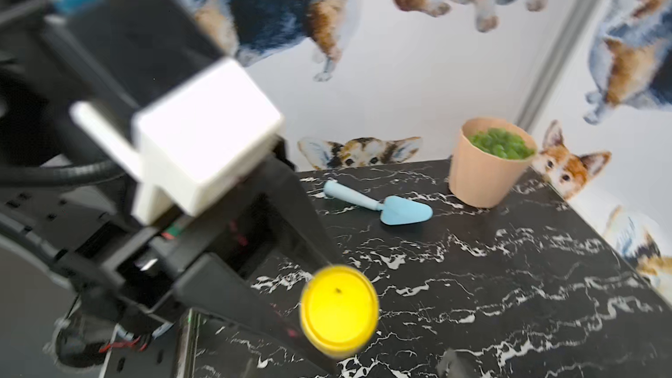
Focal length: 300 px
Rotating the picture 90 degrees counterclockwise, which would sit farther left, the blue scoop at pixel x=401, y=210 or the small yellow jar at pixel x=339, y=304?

the blue scoop

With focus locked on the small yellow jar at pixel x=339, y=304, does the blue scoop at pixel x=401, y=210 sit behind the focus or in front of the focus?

behind the focus

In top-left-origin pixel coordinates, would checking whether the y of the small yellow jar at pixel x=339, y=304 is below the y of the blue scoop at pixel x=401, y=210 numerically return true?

no

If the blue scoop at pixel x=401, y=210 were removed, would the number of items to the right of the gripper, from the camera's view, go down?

yes

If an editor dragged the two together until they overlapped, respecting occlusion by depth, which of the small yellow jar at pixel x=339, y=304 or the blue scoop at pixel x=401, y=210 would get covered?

the blue scoop

